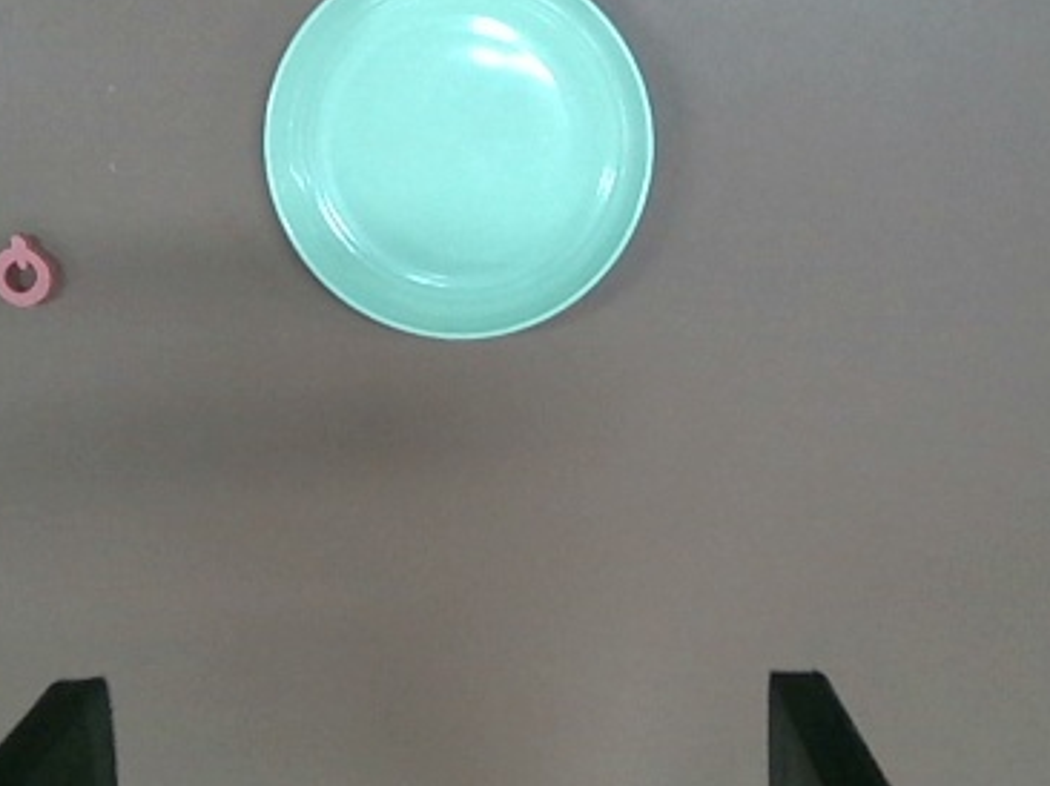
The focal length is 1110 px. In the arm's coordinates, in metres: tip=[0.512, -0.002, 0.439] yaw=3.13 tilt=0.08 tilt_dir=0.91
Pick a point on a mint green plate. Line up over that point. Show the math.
Mint green plate: pixel (460, 127)
Spot straight below the gripper: (524, 256)
Offset right in the image ≈ -0.032 m
Offset up in the image ≈ 0.069 m
Image right, in the arm's axes = (cos(yaw), sin(yaw)) = (cos(3.13), sin(3.13)) = (-1.000, 0.012)
Image up, in the arm's axes = (-sin(yaw), cos(yaw)) = (-0.012, -1.000)
Move = offset right × image right + offset up × image up = -0.032 × (-1.000, 0.012) + 0.069 × (-0.012, -1.000) = (0.031, -0.069) m
New position = tip + move = (0.512, -0.002) + (0.031, -0.069) = (0.543, -0.071) m
Length of the move = √(0.031² + (-0.069)²) = 0.076 m
Lined up before the move (within 0.02 m)? 0.076 ≥ 0.02, so no
